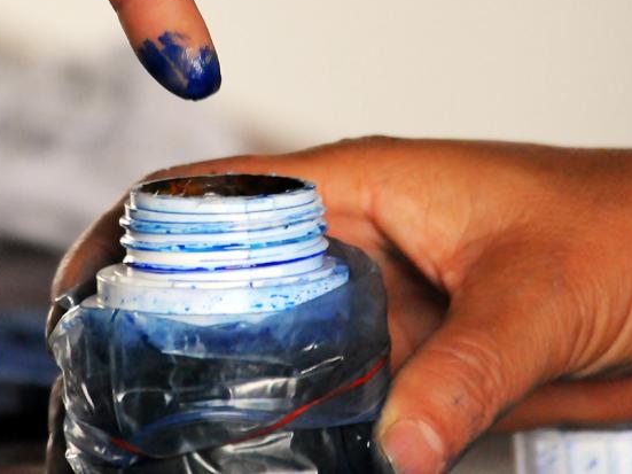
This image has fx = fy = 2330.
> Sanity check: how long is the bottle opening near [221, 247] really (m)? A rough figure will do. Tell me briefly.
0.05 metres.
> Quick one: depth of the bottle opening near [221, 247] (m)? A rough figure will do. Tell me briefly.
Roughly 0.51 metres from the viewpoint.
